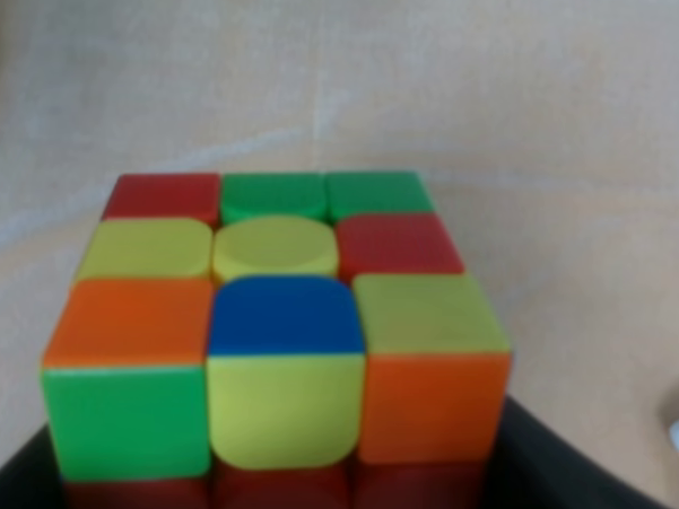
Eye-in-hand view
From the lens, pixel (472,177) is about thirty-eight centimetres away.
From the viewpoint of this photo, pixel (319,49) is forty centimetres away.
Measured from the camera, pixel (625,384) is thirty-five centimetres away.
